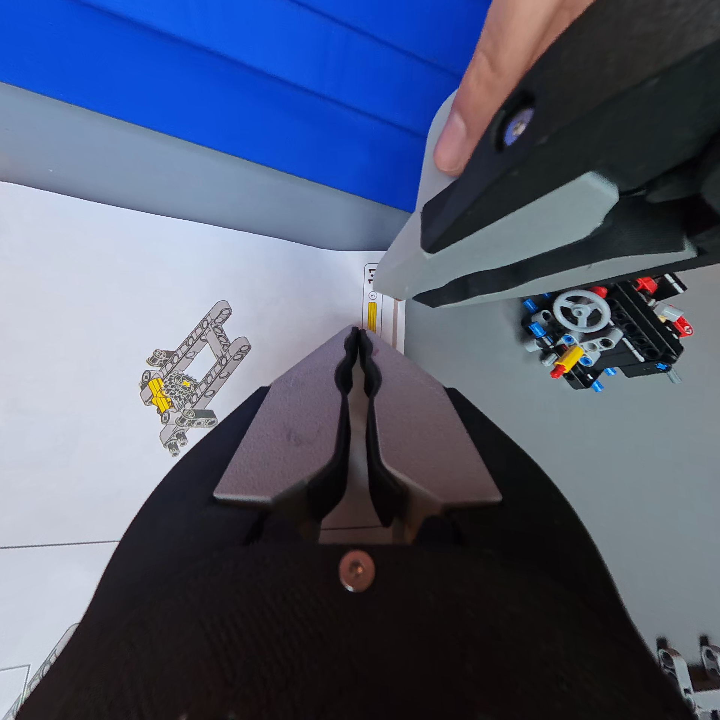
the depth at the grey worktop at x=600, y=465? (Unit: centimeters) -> roughly 18.1 centimeters
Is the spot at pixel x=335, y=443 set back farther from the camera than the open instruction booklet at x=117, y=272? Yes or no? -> no
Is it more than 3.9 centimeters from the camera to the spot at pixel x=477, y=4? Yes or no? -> yes
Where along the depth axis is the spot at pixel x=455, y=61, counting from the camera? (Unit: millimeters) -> roughly 103 millimeters
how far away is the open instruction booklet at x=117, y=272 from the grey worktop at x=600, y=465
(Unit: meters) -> roughly 0.273 meters
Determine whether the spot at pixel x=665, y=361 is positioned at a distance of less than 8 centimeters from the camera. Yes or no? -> no
